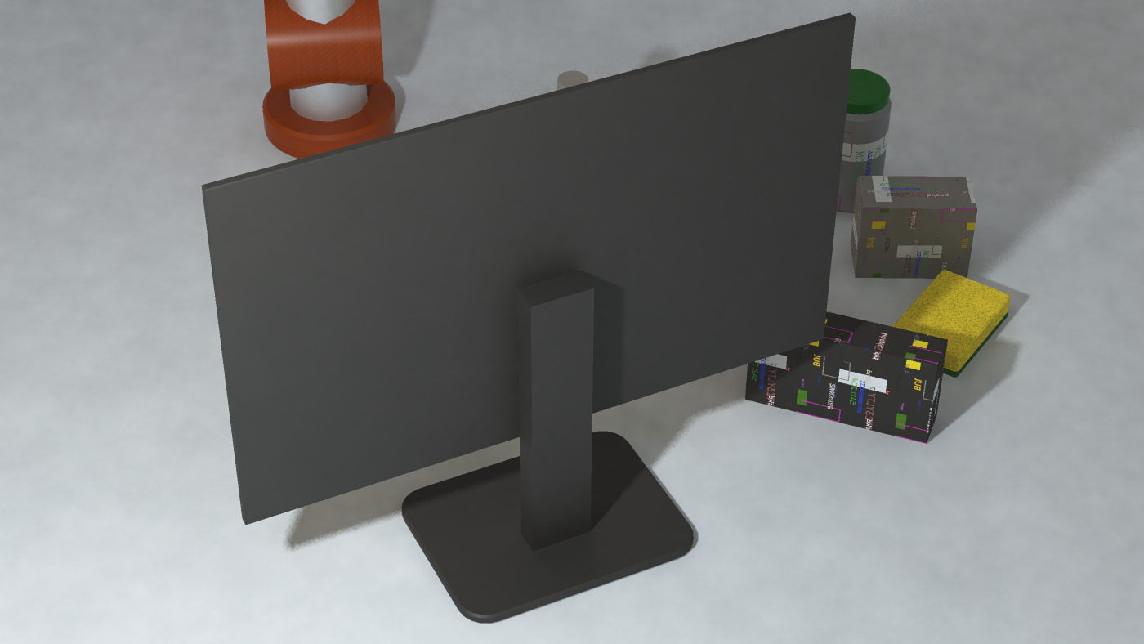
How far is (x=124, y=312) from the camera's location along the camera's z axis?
7.213 feet

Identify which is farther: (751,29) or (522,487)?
(751,29)

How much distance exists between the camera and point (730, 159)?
1.806 m

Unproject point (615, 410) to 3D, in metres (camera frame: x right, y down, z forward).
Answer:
(0.040, 0.082, 2.092)

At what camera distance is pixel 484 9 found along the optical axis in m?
2.630

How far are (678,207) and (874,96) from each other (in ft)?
1.656

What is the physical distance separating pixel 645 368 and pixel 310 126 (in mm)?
635

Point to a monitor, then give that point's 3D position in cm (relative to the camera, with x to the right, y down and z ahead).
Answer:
(529, 302), at (-3.4, -1.5, 176.9)

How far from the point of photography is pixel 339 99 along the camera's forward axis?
2377mm

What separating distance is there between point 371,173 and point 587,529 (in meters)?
0.447

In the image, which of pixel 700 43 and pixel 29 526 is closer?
pixel 29 526

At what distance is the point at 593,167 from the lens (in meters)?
1.745

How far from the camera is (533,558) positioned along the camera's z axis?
6.334 ft

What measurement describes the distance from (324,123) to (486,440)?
0.631 meters

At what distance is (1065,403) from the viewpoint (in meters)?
2.103

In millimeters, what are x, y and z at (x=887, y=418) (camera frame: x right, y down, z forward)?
(287, 88, 2057)

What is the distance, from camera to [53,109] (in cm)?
246.6

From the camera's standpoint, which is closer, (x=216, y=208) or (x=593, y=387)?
(x=216, y=208)
